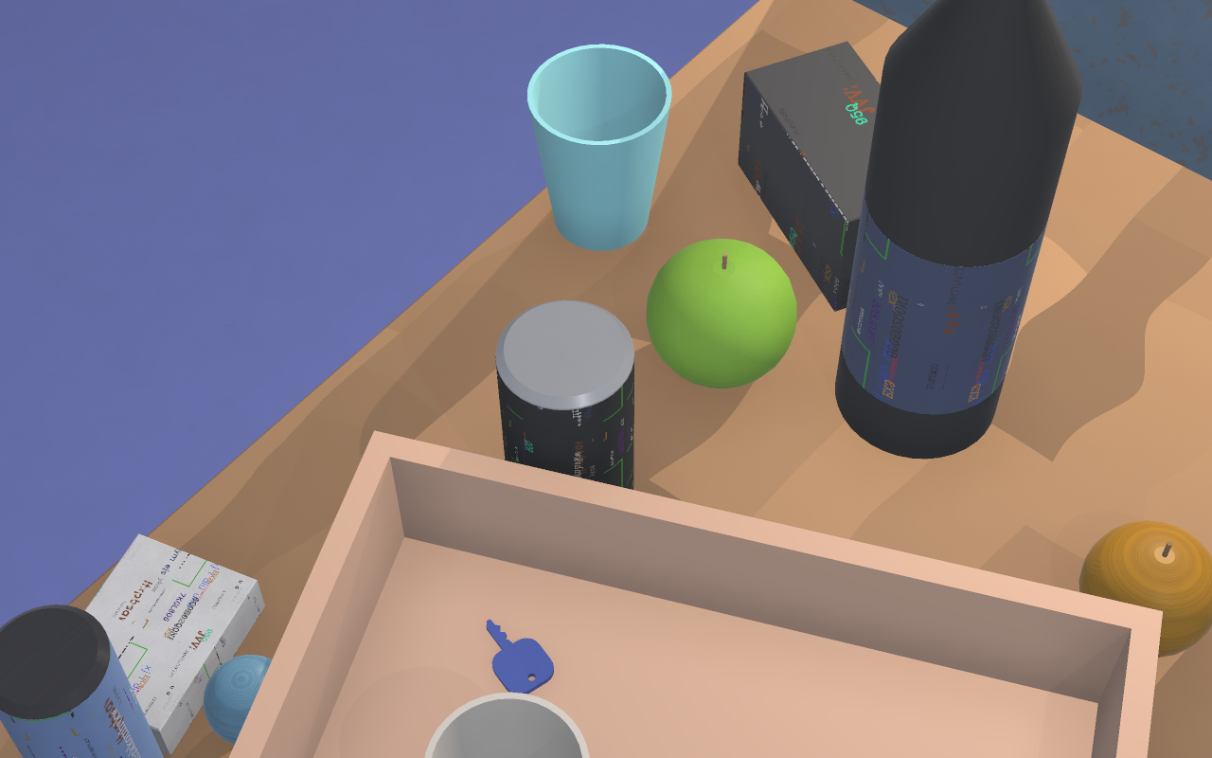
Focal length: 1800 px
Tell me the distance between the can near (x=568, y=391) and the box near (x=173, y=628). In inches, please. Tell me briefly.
approx 8.9 inches

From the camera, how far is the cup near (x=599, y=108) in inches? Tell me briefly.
Roughly 41.0 inches from the viewpoint.

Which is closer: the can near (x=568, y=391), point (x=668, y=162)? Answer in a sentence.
That would be the can near (x=568, y=391).

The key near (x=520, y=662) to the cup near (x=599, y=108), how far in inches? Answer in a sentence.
It's about 13.3 inches.

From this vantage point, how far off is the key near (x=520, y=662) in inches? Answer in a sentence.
It's about 34.6 inches away.

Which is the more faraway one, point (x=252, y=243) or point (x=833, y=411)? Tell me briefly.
Point (x=252, y=243), by depth.

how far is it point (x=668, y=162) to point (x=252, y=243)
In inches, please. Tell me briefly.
About 52.0 inches, straight-line.

